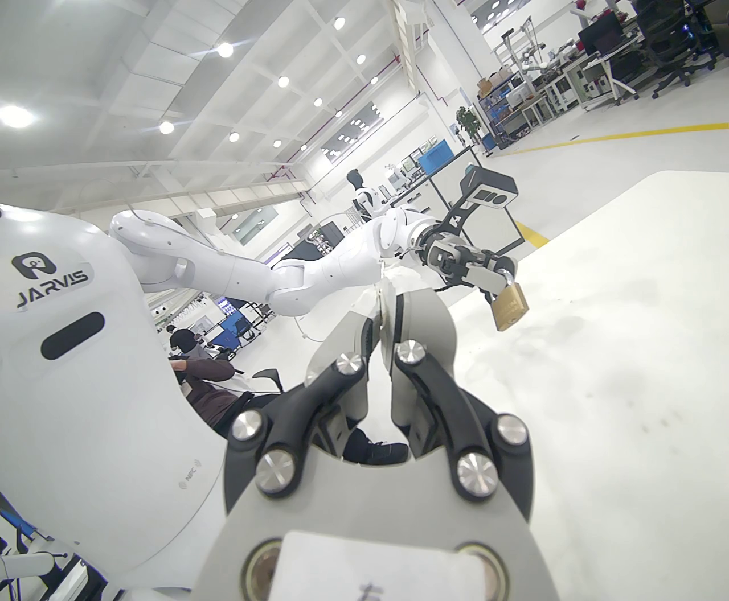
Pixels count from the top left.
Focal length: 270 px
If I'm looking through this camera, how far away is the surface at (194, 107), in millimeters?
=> 4161mm
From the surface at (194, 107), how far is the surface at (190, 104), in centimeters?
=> 7.6cm
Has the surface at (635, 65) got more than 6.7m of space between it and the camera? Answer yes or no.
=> no
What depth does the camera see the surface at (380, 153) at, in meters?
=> 6.054m
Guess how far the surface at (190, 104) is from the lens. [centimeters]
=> 409.0cm
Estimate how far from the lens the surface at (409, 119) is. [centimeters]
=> 584.3cm
